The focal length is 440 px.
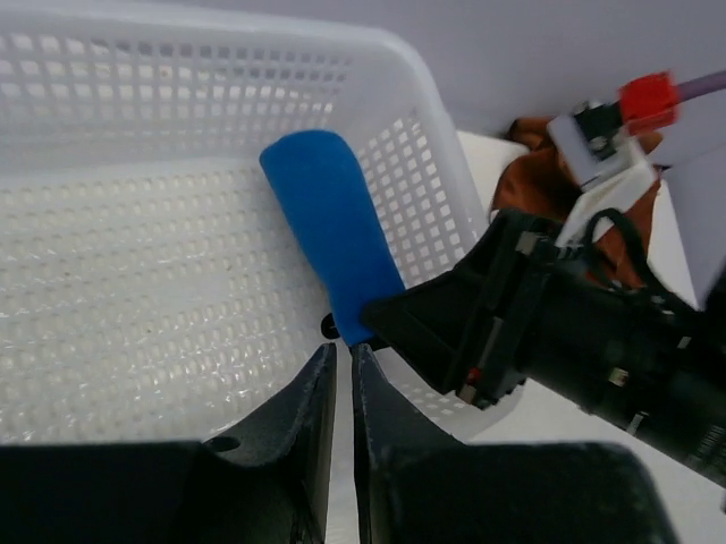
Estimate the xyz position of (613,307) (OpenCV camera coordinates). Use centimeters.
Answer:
(9.9, 1.3, 18.0)

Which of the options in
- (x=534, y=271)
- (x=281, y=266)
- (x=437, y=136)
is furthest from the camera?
(x=281, y=266)

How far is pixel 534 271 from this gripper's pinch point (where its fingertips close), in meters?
0.089

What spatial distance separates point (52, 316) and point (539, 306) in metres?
0.258

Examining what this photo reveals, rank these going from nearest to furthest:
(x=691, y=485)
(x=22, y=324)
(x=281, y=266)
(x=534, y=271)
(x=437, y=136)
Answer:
(x=691, y=485) → (x=534, y=271) → (x=22, y=324) → (x=437, y=136) → (x=281, y=266)

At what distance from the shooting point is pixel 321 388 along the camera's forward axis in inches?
4.24

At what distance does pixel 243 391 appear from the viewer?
0.945 feet

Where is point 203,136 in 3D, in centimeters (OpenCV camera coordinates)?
(-11.0, -9.2, 28.9)

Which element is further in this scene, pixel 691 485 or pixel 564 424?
pixel 564 424

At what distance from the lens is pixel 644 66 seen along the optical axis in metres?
0.416

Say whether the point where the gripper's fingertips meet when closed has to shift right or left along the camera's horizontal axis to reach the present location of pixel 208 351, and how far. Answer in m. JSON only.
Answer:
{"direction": "left", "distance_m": 0.096}

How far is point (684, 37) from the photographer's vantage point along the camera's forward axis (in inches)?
15.13

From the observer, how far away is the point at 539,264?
183mm

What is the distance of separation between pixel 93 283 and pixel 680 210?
747 mm

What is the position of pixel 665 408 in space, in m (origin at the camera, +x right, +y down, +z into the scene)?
(0.111, 0.050, 0.165)

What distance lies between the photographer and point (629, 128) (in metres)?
0.177

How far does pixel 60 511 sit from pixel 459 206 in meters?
0.280

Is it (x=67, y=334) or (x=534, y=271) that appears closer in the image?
(x=534, y=271)

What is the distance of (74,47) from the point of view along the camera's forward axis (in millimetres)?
195

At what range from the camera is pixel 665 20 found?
360mm

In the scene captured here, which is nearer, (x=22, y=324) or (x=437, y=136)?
(x=22, y=324)

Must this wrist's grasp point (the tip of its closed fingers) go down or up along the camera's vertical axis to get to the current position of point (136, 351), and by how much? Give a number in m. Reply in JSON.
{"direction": "down", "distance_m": 0.021}

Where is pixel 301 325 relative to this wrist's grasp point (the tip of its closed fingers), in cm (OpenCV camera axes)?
(-4.1, 1.1, 16.7)

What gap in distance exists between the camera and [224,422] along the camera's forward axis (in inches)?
3.25

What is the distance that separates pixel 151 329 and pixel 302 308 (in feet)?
0.324

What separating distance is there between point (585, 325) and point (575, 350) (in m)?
0.011

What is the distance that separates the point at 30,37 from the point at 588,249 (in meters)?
0.257
